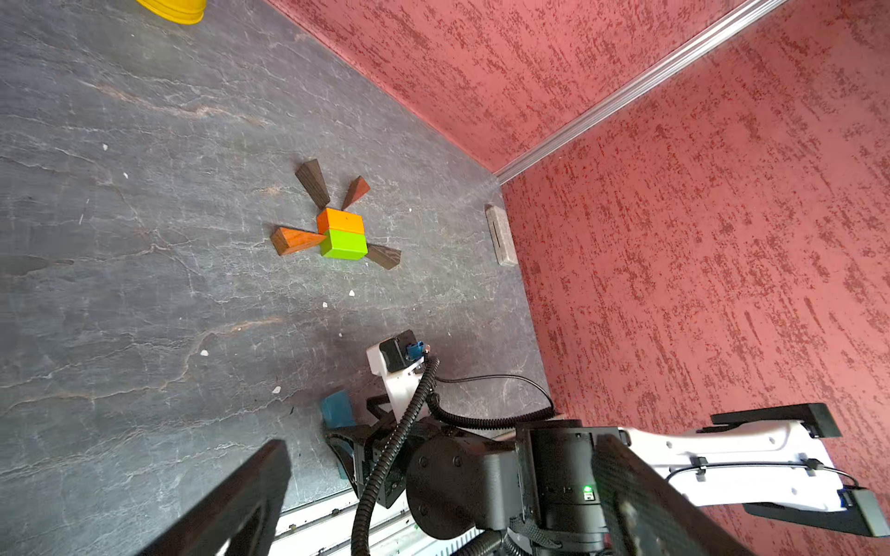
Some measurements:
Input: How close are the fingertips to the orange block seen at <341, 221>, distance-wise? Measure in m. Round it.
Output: 0.41 m
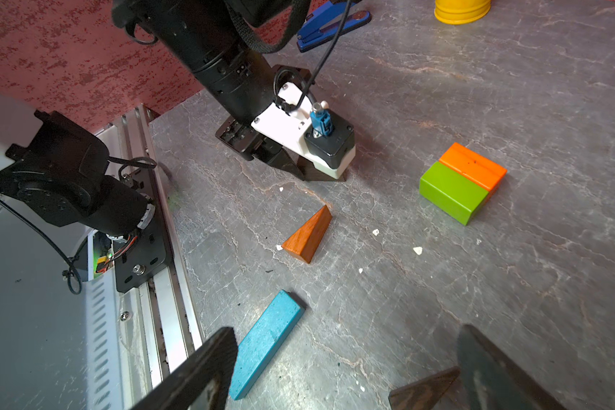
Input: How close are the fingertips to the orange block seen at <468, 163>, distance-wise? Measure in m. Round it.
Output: 0.23 m
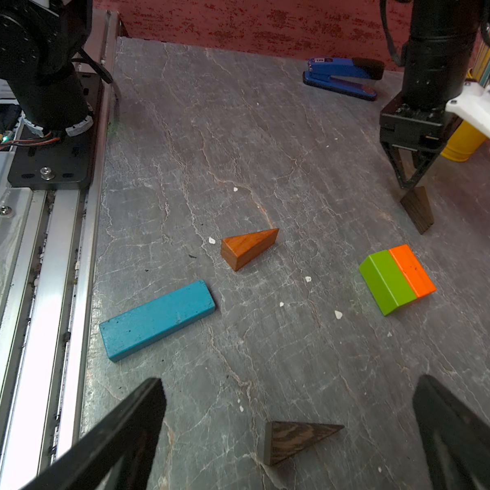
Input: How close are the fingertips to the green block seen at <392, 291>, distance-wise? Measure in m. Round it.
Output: 0.23 m
